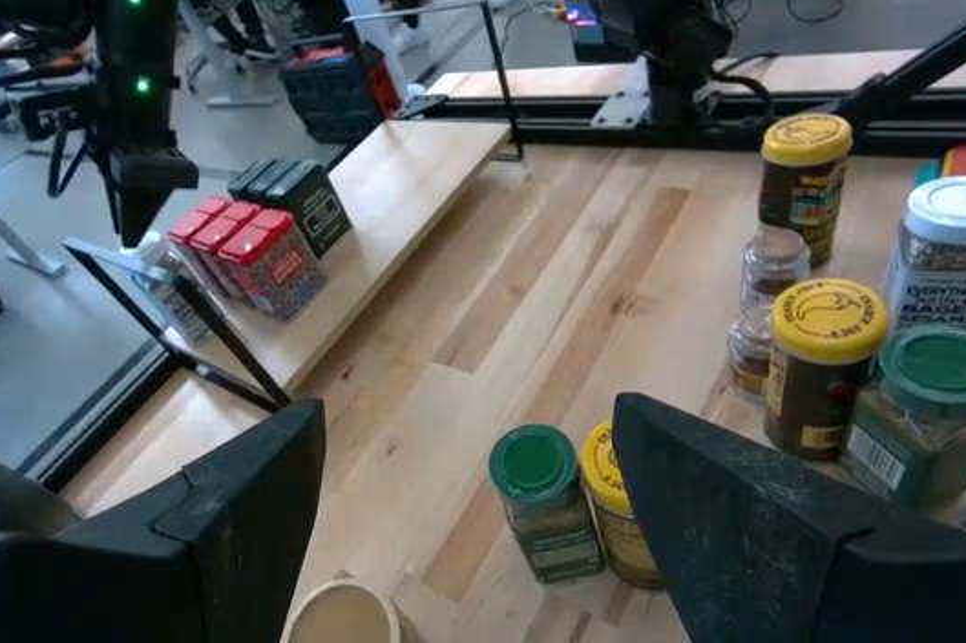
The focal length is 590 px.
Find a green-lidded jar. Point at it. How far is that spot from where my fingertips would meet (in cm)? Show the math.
Where the fingertips would meet: at (462, 422), depth ≈ 11.0 cm
Green-lidded jar: at (532, 459), depth ≈ 29.6 cm
Forward = object depth − fingertip depth = 29.6 − 11.0 = 18.6 cm
Right of the fingertips ≈ 5.2 cm
Down from the fingertips ≈ 5.1 cm
Straight-line distance = √(forward² + right² + down²) = √(18.6² + 5.2² + 5.1²) = 20.0 cm
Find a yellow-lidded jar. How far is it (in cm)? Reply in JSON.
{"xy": [629, 554], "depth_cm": 30.6}
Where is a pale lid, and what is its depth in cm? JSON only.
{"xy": [945, 220], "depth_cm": 30.9}
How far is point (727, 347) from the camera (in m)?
0.425
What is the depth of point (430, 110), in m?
0.805
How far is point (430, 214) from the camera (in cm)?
59.5
